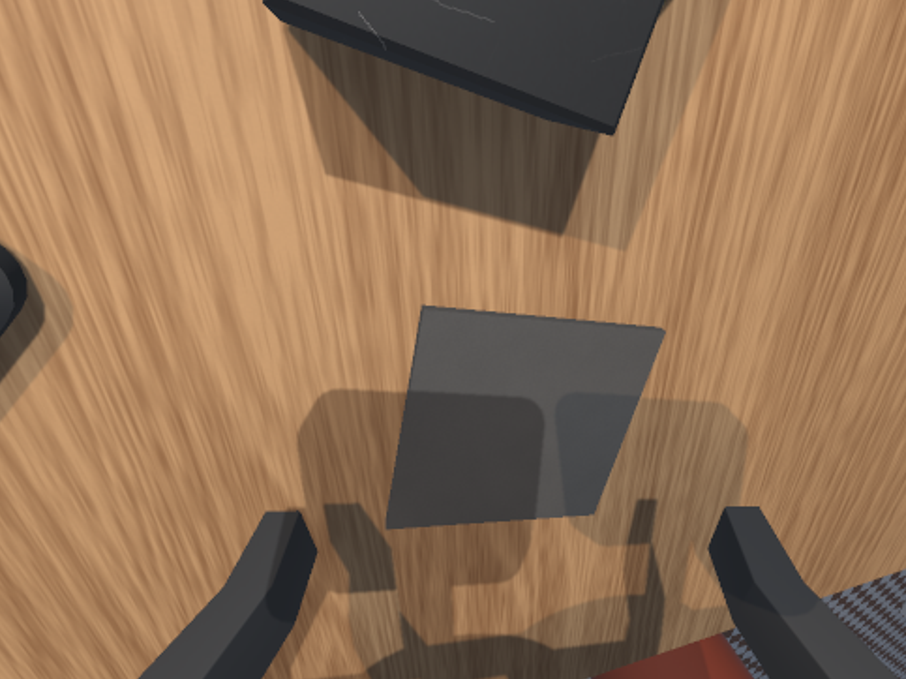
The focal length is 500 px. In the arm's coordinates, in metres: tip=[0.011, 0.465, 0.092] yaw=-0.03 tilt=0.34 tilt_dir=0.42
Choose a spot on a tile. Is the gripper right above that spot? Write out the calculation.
Tile: at (514, 415)
Where the gripper would land: (481, 456)
Error right in the image: about 0.011 m
Error up in the image: about 0.012 m
Image right, in the arm's axes = (cos(yaw), sin(yaw)) = (cos(-0.03), sin(-0.03)) = (1.000, -0.030)
Image up, in the arm's axes = (-sin(yaw), cos(yaw)) = (0.030, 1.000)
Move = error right * image right + error up * image up = 0.011 * (1.000, -0.030) + 0.012 * (0.030, 1.000) = (0.011, 0.012) m
New position = tip + move = (0.011, 0.465) + (0.011, 0.012) = (0.022, 0.477) m
Length of the move = sqrt(0.011^2 + 0.012^2) = 0.016 m
Lined up (within 0.02 m)? 0.016 < 0.02, so yes
